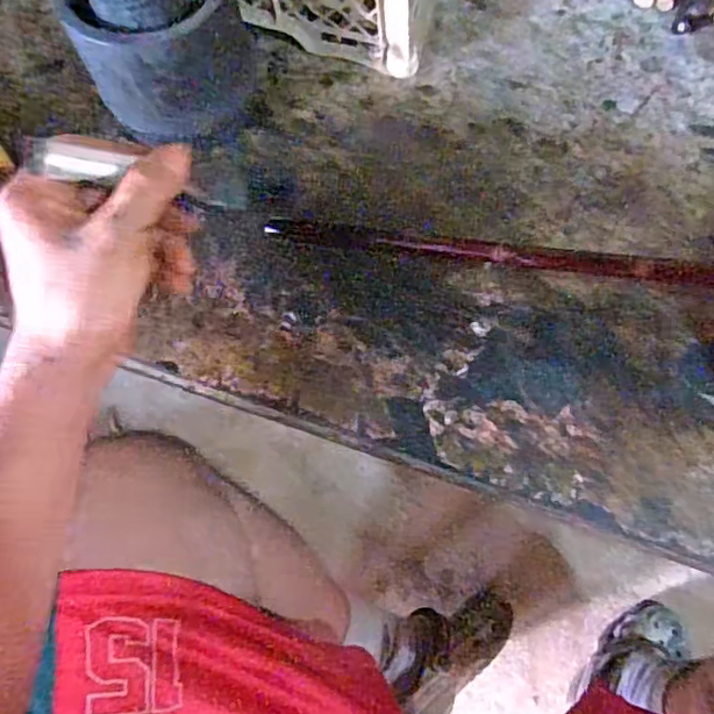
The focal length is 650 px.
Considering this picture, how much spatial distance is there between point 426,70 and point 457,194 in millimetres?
106

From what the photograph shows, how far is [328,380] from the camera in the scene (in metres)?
0.421

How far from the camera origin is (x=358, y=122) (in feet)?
1.566

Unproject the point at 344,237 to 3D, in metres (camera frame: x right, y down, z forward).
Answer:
(-0.005, -0.082, 0.451)

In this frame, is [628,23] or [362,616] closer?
[628,23]

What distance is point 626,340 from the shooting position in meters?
0.407

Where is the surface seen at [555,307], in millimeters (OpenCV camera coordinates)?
(135, -33, 420)

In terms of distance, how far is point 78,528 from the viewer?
0.460 m

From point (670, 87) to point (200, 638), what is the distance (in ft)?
1.666

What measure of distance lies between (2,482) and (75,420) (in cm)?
4.1

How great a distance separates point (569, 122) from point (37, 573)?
1.422 feet

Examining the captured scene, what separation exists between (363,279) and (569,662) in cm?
66.1

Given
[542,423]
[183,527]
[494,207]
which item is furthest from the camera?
[183,527]

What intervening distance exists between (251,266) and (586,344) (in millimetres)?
229

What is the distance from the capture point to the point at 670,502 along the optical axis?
37.4 centimetres

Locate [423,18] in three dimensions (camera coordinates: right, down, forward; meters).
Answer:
(0.055, -0.258, 0.495)

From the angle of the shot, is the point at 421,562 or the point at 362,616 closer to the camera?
the point at 362,616

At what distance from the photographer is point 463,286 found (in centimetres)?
43.4

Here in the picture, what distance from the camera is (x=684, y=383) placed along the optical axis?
39.2cm

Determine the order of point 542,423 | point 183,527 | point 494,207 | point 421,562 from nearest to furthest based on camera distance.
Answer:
point 542,423, point 494,207, point 183,527, point 421,562

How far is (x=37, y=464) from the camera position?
327 millimetres

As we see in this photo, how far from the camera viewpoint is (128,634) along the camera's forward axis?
1.391ft

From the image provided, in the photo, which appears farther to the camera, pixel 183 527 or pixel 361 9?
pixel 183 527
